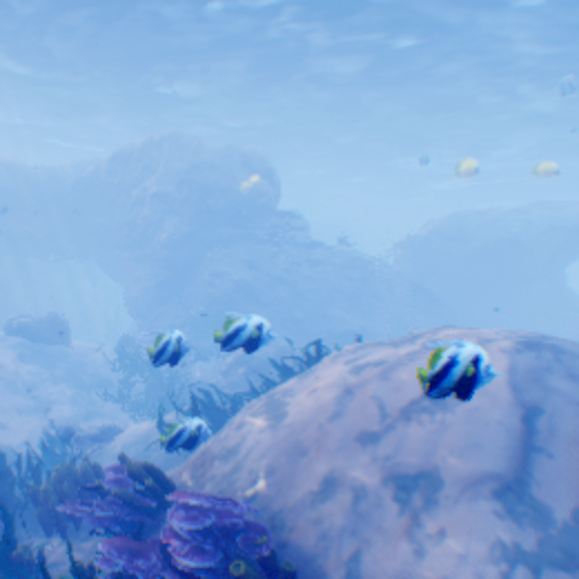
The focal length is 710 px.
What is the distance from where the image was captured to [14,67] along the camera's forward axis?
28.0m

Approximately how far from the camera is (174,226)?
26187 mm

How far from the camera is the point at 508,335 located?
8727 millimetres

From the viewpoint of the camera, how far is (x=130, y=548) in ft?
21.3

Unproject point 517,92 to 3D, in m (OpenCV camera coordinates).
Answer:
(8.71, -7.93, 32.01)

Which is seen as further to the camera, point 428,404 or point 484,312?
point 484,312

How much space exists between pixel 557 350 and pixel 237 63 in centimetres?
2216

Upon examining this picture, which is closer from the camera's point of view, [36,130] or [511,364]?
[511,364]

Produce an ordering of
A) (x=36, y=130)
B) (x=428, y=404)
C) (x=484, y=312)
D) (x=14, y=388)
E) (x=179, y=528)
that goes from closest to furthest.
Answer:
(x=179, y=528) → (x=428, y=404) → (x=14, y=388) → (x=484, y=312) → (x=36, y=130)

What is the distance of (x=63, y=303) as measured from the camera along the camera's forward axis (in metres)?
33.1

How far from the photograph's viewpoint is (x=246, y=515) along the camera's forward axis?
273 inches

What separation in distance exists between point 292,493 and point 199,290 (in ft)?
62.8

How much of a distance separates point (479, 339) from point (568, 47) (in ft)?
70.0

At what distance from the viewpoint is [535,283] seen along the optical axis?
33192 millimetres

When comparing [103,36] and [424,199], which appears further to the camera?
[424,199]

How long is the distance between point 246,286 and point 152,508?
17823 mm

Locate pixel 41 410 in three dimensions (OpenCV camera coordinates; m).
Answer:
(-6.33, 3.10, 17.17)

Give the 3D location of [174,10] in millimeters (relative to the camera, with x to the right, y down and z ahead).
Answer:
(-3727, -8773, 22395)

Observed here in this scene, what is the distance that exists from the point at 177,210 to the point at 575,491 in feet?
69.8

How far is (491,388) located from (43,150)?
4362 cm

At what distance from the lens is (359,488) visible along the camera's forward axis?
6.70 meters

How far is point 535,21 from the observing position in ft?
79.3

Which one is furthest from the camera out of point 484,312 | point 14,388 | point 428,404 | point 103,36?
point 484,312
